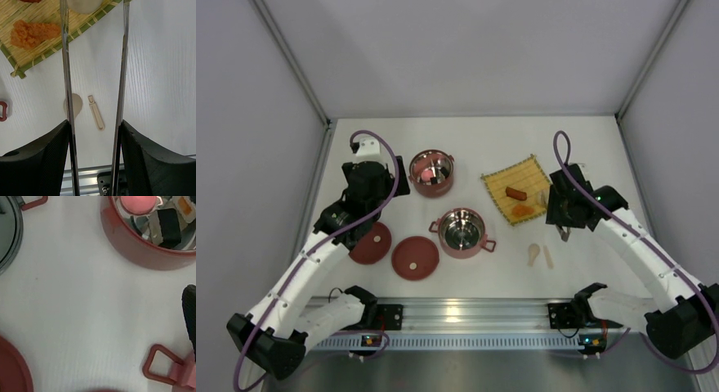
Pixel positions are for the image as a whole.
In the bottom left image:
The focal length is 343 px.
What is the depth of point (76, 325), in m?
0.39
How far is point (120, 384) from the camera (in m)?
0.37
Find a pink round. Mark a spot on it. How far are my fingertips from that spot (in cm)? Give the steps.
Where the fingertips would meet: at (81, 294), depth ≈ 14.9 cm
Pink round: at (137, 196), depth ≈ 42.0 cm
Ahead = object depth - fingertip depth = 42.0 - 14.9 = 27.1 cm
Right of the fingertips ≈ 7.1 cm
Down from the fingertips ≈ -8.6 cm
Total distance = √(ahead² + right² + down²) = √(27.1² + 7.1² + (-8.6)²) = 29.3 cm
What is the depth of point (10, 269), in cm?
40.1
